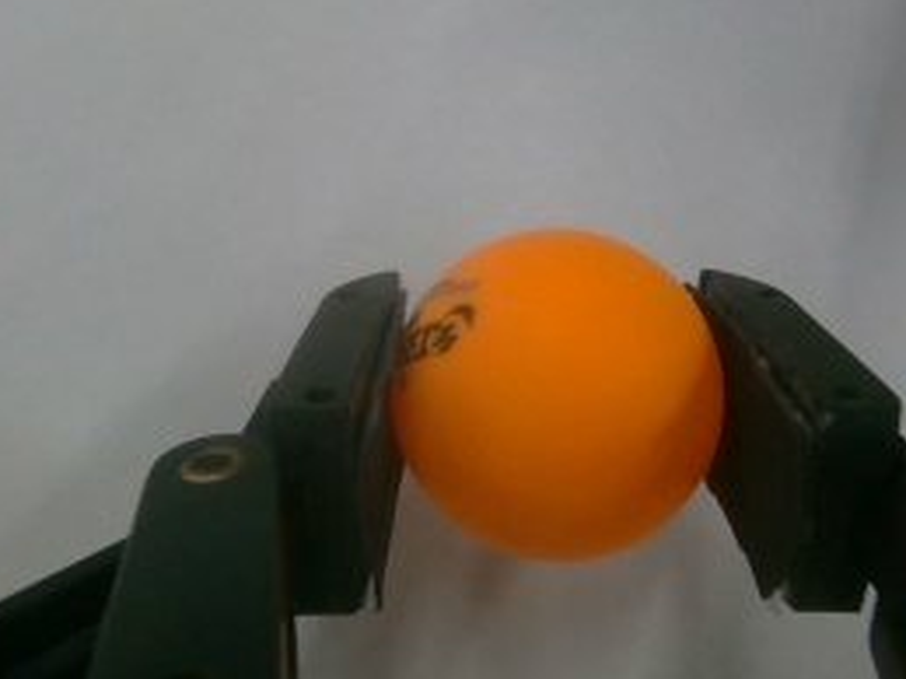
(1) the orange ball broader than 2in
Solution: No
